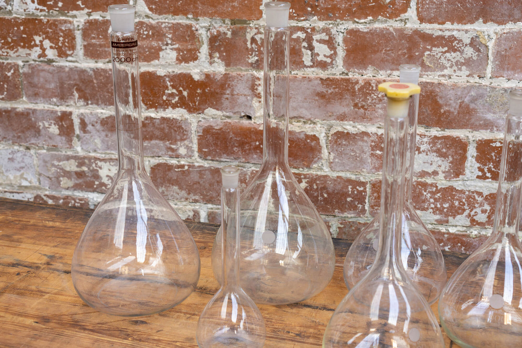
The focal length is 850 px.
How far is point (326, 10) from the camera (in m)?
1.274
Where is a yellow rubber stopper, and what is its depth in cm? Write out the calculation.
Pixel: (398, 89)
Endpoints: (378, 87), (420, 90)
Size in the image = sqrt((420 - 378)^2 + (90 - 87)^2) = 42 px
Real size: about 4.4 cm
Distance = focal length * real size / size in the image = 850 * 4.4 / 42 = 89.0 cm
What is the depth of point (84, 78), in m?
1.428
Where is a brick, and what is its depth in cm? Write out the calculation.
Pixel: (416, 50)
Endpoints: (345, 47), (487, 54)
Size in the image = sqrt((487 - 345)^2 + (54 - 47)^2) = 142 px
Real size: about 21.0 cm
Distance = focal length * real size / size in the image = 850 * 21.0 / 142 = 125.7 cm
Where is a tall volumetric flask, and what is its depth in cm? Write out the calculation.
Pixel: (133, 211)
Endpoints: (123, 4), (138, 314)
Size in the image = sqrt((138 - 123)^2 + (314 - 4)^2) = 310 px
Real size: about 40.6 cm
Distance = focal length * real size / size in the image = 850 * 40.6 / 310 = 111.3 cm
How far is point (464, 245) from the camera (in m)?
1.352
